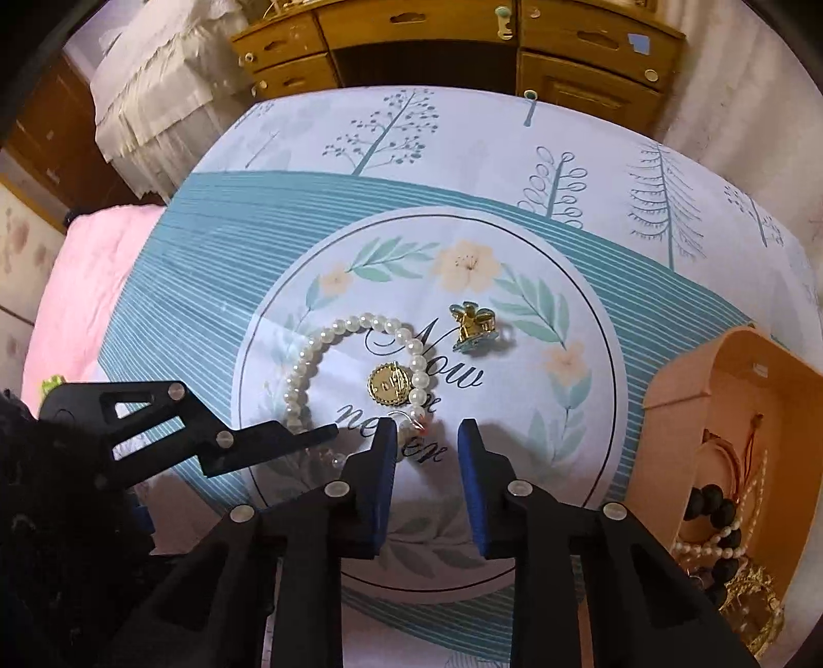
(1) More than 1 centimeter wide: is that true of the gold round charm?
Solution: yes
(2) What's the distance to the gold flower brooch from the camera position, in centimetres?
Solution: 14.6
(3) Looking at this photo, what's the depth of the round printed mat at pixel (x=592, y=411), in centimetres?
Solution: 13.8
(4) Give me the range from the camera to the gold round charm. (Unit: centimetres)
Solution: 15.4
